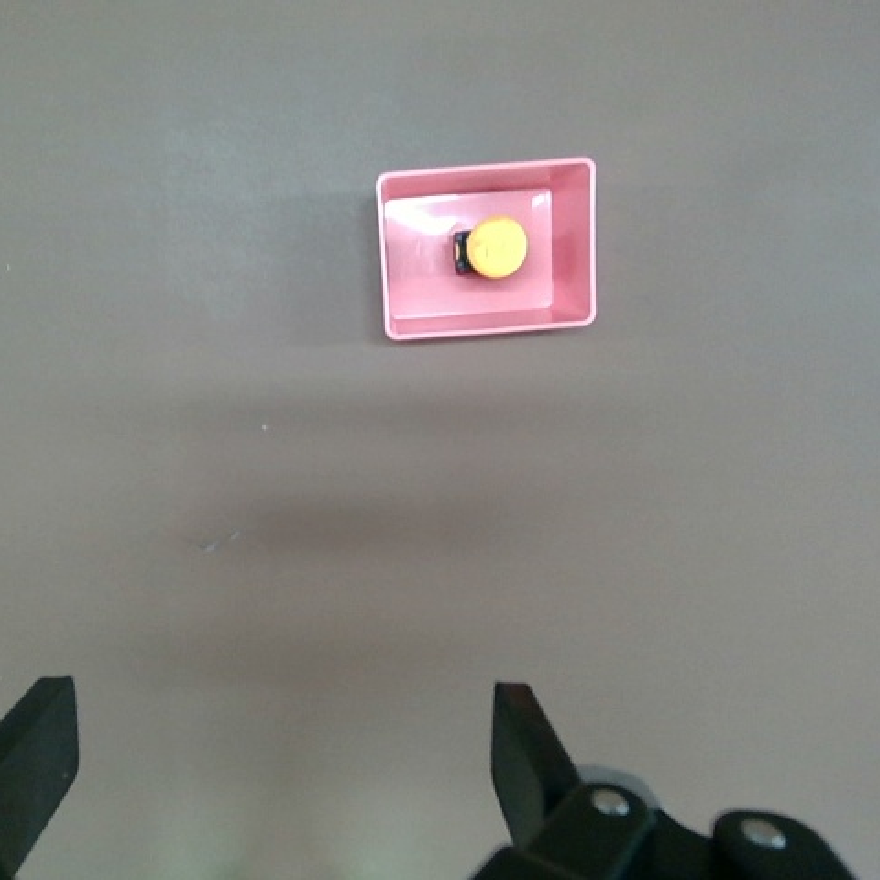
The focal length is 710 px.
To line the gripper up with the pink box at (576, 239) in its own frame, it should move 7.1 inches right and 6.4 inches up.
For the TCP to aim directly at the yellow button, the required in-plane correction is 4.6 inches right and 6.0 inches up.
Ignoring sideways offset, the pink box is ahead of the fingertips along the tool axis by 13.9 inches.
